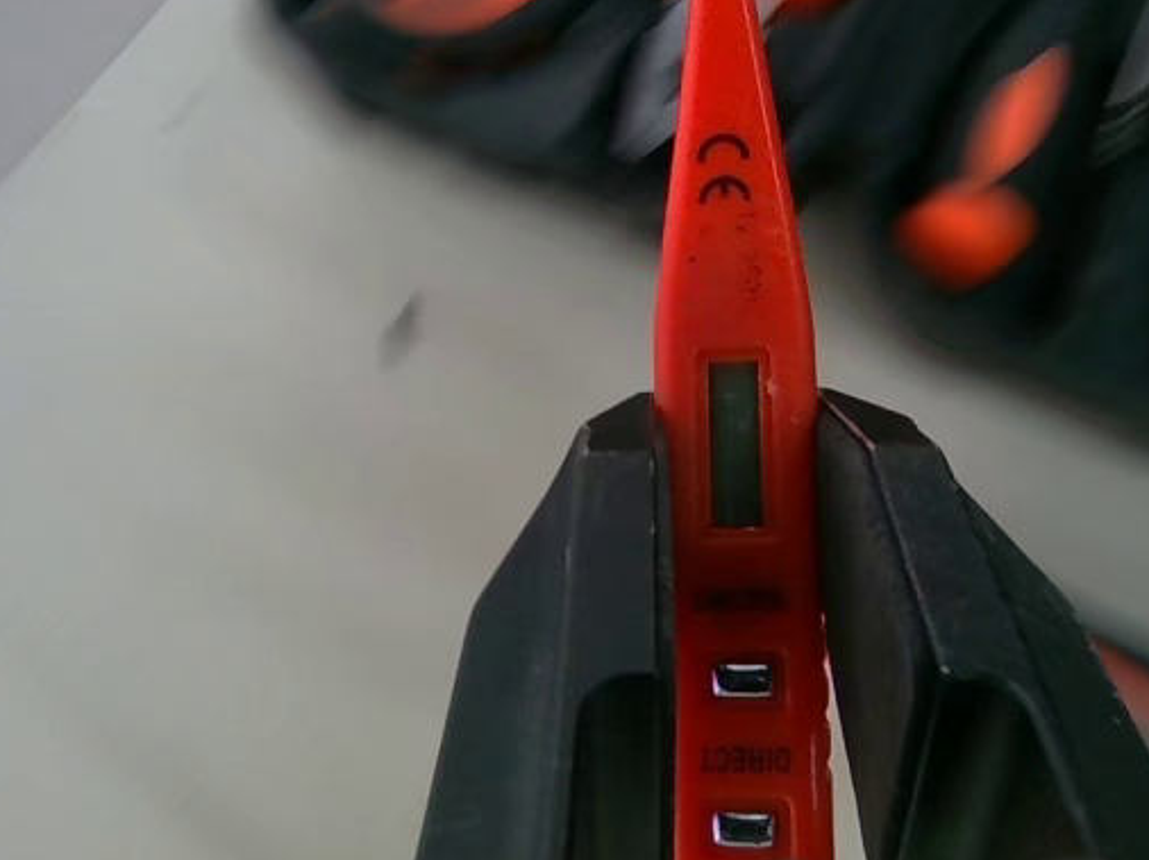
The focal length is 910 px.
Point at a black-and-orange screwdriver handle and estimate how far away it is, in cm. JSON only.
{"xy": [736, 395], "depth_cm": 8.7}
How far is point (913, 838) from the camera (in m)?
0.07
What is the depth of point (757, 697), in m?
0.09
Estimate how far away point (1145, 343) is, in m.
0.17
